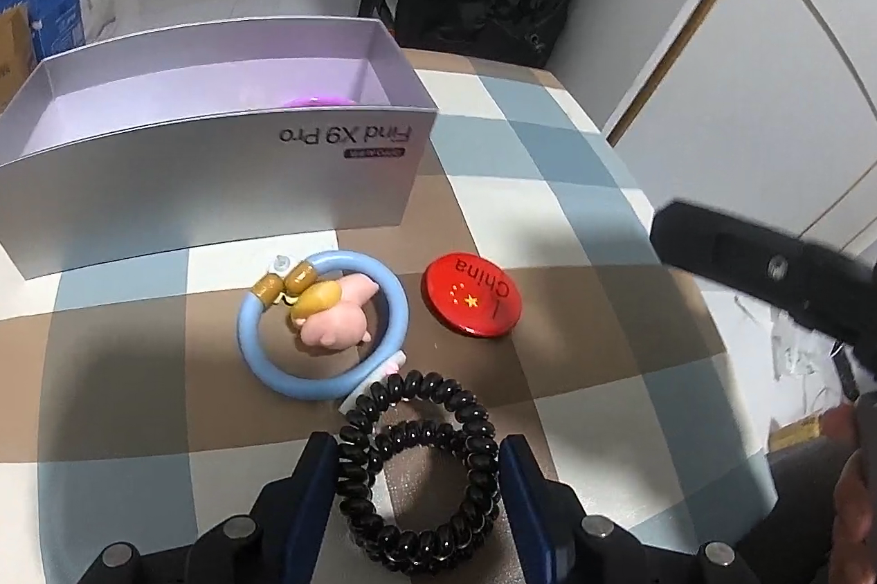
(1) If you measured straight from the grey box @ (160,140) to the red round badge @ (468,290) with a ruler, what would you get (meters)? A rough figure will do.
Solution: 0.13 metres.
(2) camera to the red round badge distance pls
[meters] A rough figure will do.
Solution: 0.17 metres.
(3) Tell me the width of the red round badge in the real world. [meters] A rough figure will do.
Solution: 0.04 metres.
